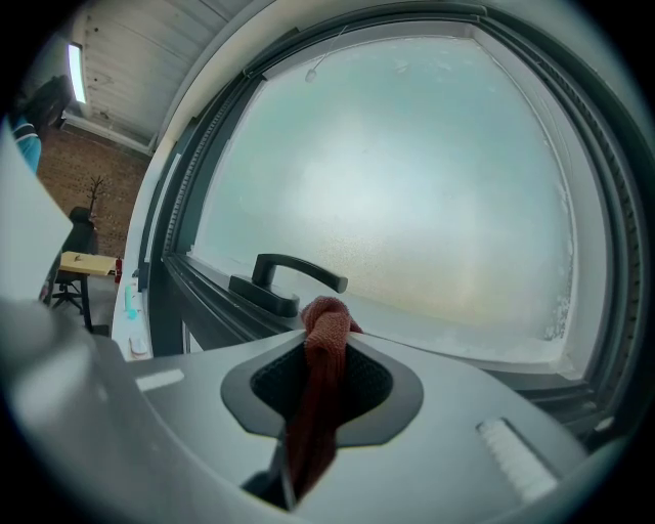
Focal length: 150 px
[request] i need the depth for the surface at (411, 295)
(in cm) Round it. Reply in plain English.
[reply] The surface at (411, 295) lies at roughly 14 centimeters from the camera.
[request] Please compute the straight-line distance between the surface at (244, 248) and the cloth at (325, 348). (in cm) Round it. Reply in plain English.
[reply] The segment joining the surface at (244, 248) and the cloth at (325, 348) has a length of 24 centimeters.
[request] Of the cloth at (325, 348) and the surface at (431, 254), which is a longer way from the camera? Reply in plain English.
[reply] Looking at the cloth at (325, 348) and the surface at (431, 254), the one further back is the surface at (431, 254).
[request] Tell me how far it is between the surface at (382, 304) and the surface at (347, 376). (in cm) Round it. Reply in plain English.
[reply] distance from the surface at (382, 304) to the surface at (347, 376) is roughly 8 centimeters
